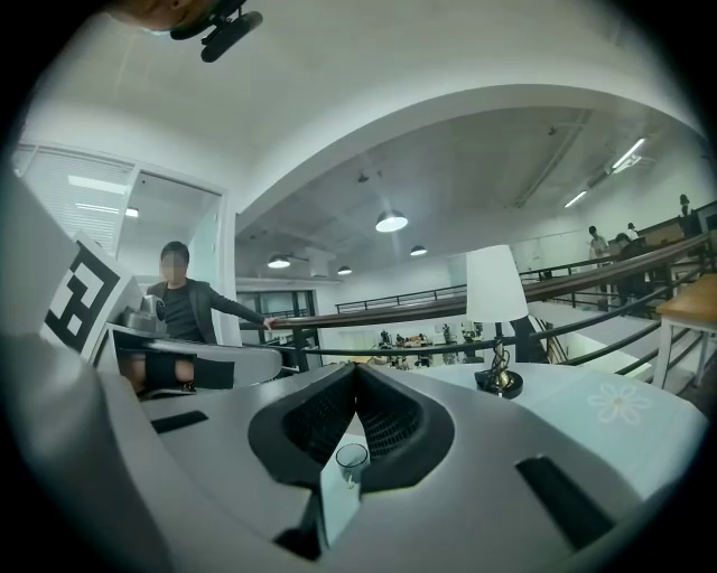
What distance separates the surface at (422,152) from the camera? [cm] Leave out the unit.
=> 229.9
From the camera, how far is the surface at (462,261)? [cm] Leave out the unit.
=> 501.5
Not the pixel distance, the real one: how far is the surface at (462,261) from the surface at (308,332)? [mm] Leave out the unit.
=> 6001
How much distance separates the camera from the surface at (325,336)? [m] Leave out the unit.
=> 6.760
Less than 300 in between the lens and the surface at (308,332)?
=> yes
